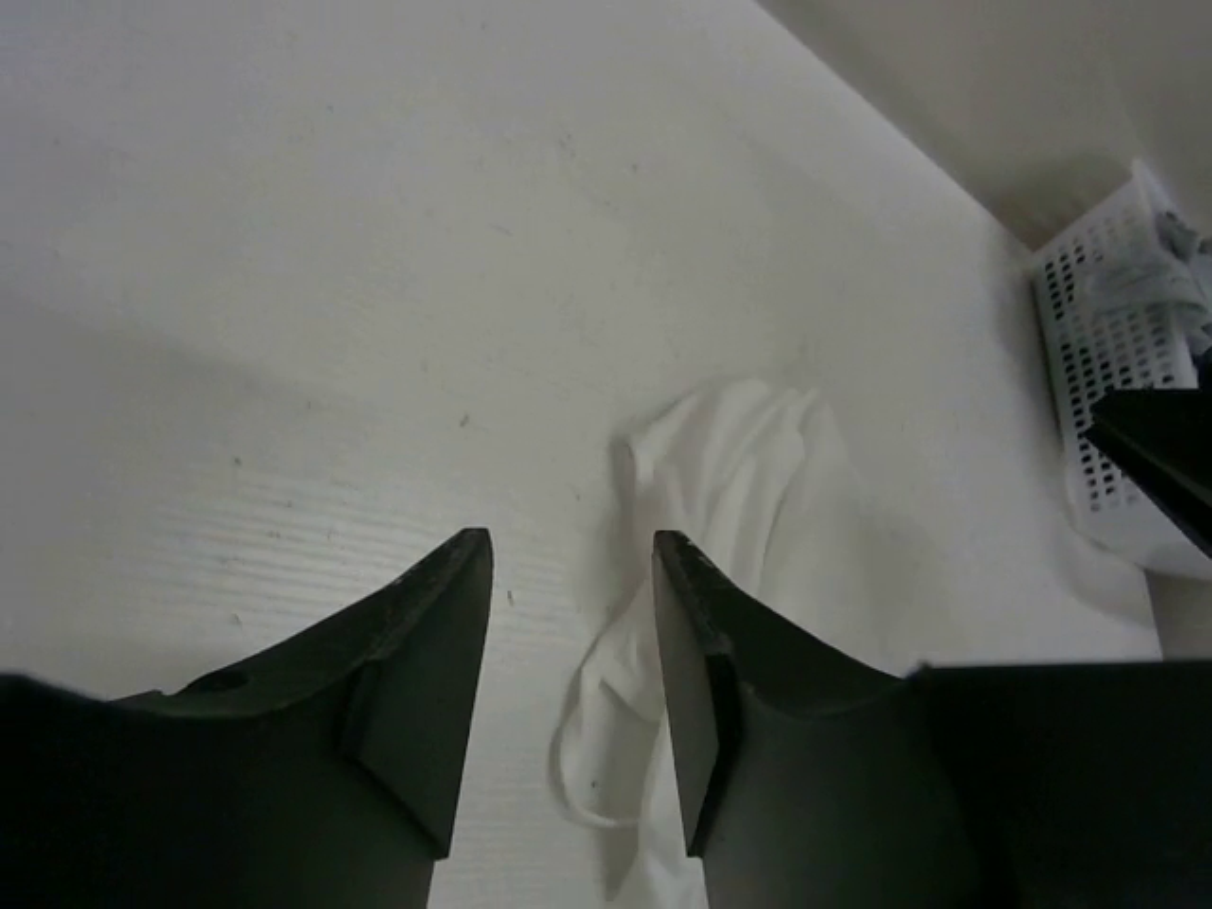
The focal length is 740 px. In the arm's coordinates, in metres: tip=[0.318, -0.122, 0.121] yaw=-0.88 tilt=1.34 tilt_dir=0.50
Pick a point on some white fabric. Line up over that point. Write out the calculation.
White fabric: pixel (743, 468)
Spot straight below the gripper: (360, 621)
Offset right in the image ~ 0.177 m
Offset up in the image ~ 0.092 m
Image right, in the arm's axes = (cos(yaw), sin(yaw)) = (cos(-0.88), sin(-0.88)) = (0.637, -0.771)
Image up, in the arm's axes = (-sin(yaw), cos(yaw)) = (0.771, 0.637)
Move = offset right * image right + offset up * image up = 0.177 * (0.637, -0.771) + 0.092 * (0.771, 0.637) = (0.184, -0.078) m
Goal = tip + move = (0.318, -0.122) + (0.184, -0.078) = (0.502, -0.200) m
Distance to move = sqrt(0.184**2 + (-0.078)**2) = 0.200 m
Lined up already (within 0.02 m)? 0.200 >= 0.02, so no
